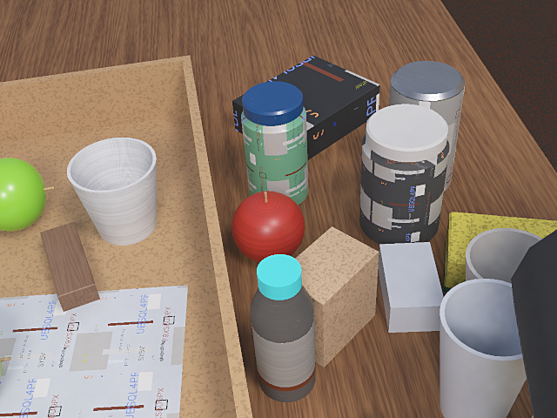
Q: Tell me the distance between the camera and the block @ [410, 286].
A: ~0.572 m.
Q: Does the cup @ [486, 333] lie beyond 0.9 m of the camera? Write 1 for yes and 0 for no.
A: 0
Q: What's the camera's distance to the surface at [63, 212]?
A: ~0.706 m.
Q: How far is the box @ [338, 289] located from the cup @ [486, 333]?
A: ~0.108 m.
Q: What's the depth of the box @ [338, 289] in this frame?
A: ~0.513 m.
